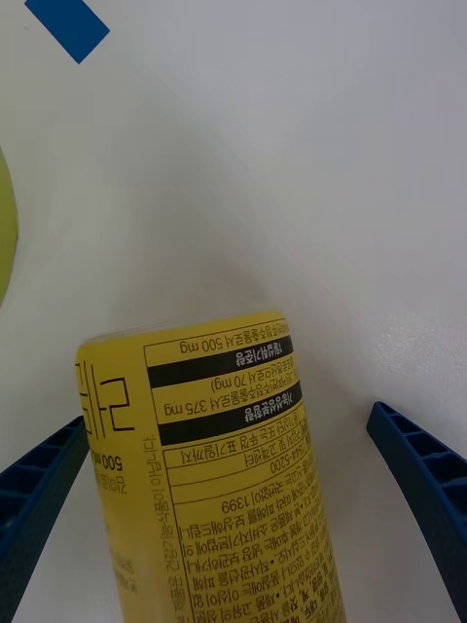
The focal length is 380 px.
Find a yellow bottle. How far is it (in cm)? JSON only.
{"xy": [208, 467], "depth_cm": 8.6}
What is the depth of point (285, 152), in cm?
14.6
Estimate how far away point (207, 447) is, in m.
0.086
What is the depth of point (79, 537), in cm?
15.8
